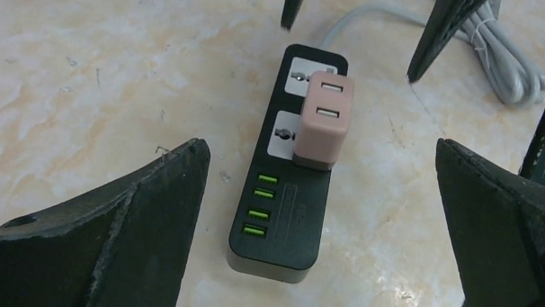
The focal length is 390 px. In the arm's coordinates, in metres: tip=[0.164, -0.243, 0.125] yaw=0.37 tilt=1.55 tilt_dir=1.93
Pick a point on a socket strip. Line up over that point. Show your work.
Socket strip: at (273, 239)
Spot straight below the gripper: (294, 227)
Offset right in the picture ≈ -0.011 m
Offset up in the picture ≈ -0.008 m
Picture right, in the arm's axes = (cos(yaw), sin(yaw)) = (cos(0.37), sin(0.37)) = (0.932, 0.362)
Picture up, in the arm's axes = (-sin(yaw), cos(yaw)) = (-0.362, 0.932)
Move = offset right * picture right + offset up * picture up = -0.011 * (0.932, 0.362) + (-0.008) * (-0.362, 0.932) = (-0.007, -0.011) m
Goal = tip + move = (0.164, -0.243) + (-0.007, -0.011) = (0.157, -0.254) m
Length of the move = sqrt((-0.007)^2 + (-0.011)^2) = 0.013 m
Lined up to begin with (within 0.02 m)? 0.013 < 0.02, so yes
